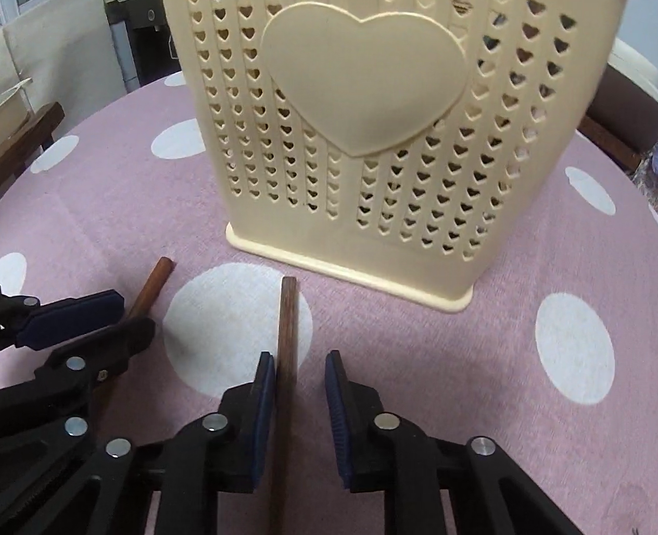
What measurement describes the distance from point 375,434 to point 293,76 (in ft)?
0.333

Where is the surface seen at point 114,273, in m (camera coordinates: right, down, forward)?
(-0.120, 0.003, 0.151)

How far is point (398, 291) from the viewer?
0.486 feet

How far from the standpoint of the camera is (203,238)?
0.169 m

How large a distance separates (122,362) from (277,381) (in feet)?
0.205

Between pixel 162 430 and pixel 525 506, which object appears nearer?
pixel 525 506

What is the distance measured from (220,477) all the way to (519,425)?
0.412 feet

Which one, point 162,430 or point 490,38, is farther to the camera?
point 162,430

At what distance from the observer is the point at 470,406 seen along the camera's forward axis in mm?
118

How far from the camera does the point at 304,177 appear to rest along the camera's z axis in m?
0.118

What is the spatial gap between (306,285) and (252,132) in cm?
7.6

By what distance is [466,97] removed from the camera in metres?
0.072

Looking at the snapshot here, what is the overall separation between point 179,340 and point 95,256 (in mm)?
90

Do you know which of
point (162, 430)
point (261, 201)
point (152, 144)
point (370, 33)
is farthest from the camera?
point (152, 144)

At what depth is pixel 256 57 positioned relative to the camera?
0.080 m

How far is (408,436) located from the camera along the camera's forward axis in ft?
0.233

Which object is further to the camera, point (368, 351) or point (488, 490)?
point (368, 351)

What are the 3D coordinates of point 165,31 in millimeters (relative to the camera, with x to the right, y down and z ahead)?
(-398, -618, 576)

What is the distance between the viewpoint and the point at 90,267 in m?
0.153

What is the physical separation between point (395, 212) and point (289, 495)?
112 mm

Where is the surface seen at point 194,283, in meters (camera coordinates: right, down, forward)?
(-0.067, 0.008, 0.150)

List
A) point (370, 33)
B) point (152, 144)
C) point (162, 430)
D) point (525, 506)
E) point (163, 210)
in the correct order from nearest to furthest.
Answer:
point (525, 506) < point (370, 33) < point (162, 430) < point (163, 210) < point (152, 144)

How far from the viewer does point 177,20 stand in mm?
72
